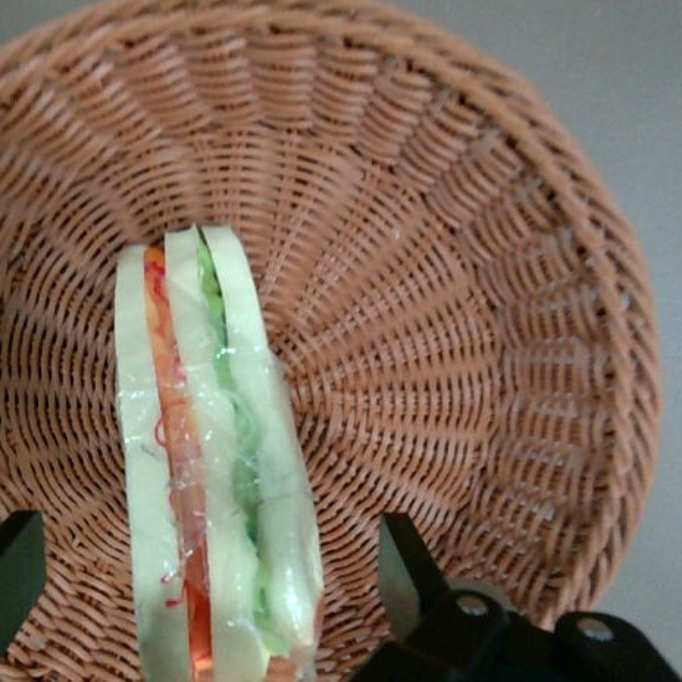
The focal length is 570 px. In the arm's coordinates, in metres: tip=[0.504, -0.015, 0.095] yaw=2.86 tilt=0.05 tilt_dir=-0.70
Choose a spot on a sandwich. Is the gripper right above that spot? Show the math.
Sandwich: pixel (212, 485)
Going straight down, the gripper lands at: (216, 520)
Error right in the image ~ 0.000 m
Error up in the image ~ 0.012 m
Image right, in the arm's axes = (cos(yaw), sin(yaw)) = (cos(2.86), sin(2.86)) = (-0.961, 0.278)
Image up, in the arm's axes = (-sin(yaw), cos(yaw)) = (-0.278, -0.961)
Move = error right * image right + error up * image up = 0.000 * (-0.961, 0.278) + 0.012 * (-0.278, -0.961) = (-0.003, -0.012) m
New position = tip + move = (0.504, -0.015) + (-0.003, -0.012) = (0.501, -0.027) m
Length of the move = sqrt((-0.003)**2 + (-0.012)**2) = 0.012 m
Lined up (within 0.02 m)? 0.012 < 0.02, so yes
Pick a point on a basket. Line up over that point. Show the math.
Basket: pixel (490, 272)
Going straight down, the gripper lands at: (216, 520)
Error right in the image ~ 0.100 m
Error up in the image ~ 0.067 m
Image right, in the arm's axes = (cos(yaw), sin(yaw)) = (cos(2.86), sin(2.86)) = (-0.961, 0.278)
Image up, in the arm's axes = (-sin(yaw), cos(yaw)) = (-0.278, -0.961)
Move = error right * image right + error up * image up = 0.100 * (-0.961, 0.278) + 0.067 * (-0.278, -0.961) = (-0.115, -0.037) m
New position = tip + move = (0.504, -0.015) + (-0.115, -0.037) = (0.389, -0.052) m
Length of the move = sqrt((-0.115)**2 + (-0.037)**2) = 0.121 m
Lined up before moving (within 0.02 m)? 0.121 >= 0.02, so no
